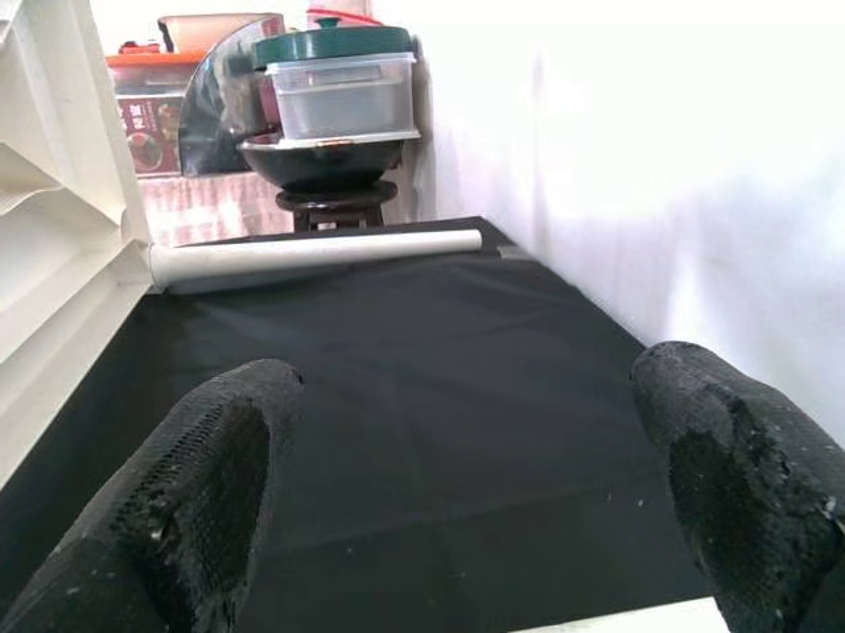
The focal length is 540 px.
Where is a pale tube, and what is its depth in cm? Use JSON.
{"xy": [189, 263], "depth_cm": 61.1}
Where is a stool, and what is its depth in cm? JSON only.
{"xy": [350, 207], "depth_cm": 118.5}
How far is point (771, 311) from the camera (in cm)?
31.9
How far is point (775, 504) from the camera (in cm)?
6.3
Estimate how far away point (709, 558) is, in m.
0.08
